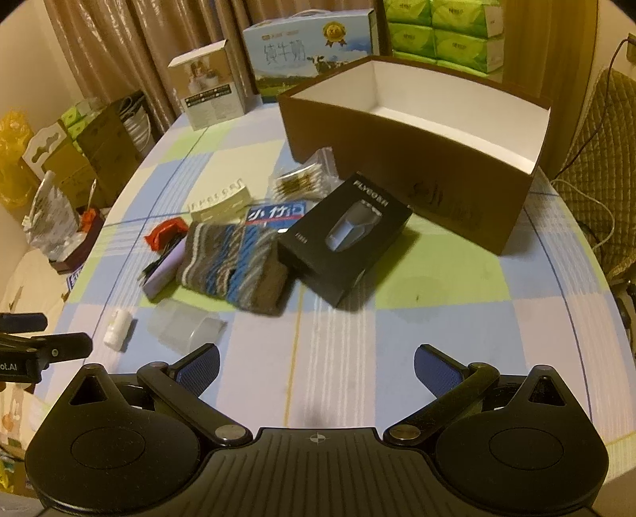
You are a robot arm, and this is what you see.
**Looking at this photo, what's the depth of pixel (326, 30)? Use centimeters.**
Around 44.6 cm

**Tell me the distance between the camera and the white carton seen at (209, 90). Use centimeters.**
Around 54.0 cm

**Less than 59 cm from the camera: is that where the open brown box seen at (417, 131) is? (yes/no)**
Yes

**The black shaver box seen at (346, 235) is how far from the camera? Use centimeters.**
Around 28.3 cm

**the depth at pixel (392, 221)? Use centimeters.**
Around 29.6 cm

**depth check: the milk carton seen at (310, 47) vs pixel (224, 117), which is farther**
Pixel (224, 117)

